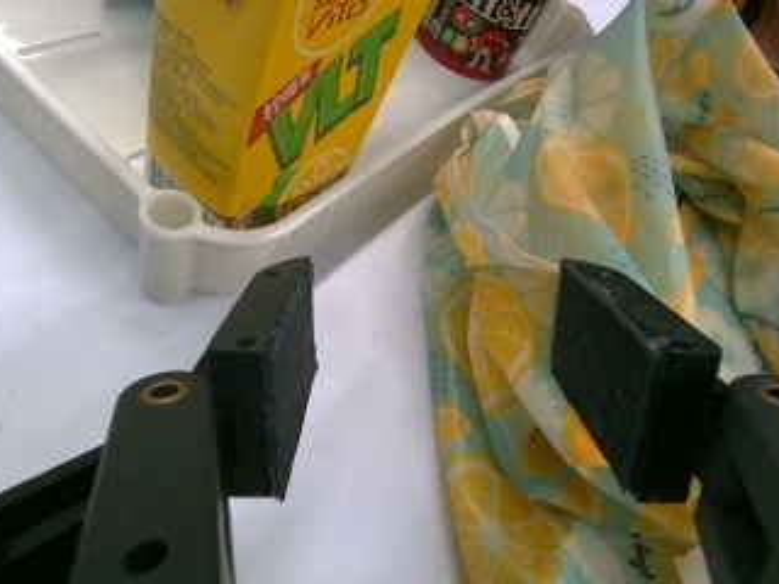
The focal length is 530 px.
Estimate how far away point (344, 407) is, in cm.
17.4
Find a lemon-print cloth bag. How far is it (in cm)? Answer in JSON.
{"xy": [646, 166], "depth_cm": 16.4}
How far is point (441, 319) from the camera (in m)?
0.199
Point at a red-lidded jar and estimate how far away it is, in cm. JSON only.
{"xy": [473, 30], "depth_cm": 29.5}
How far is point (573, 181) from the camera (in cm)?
16.9
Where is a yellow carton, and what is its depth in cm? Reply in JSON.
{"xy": [273, 66], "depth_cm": 12.4}
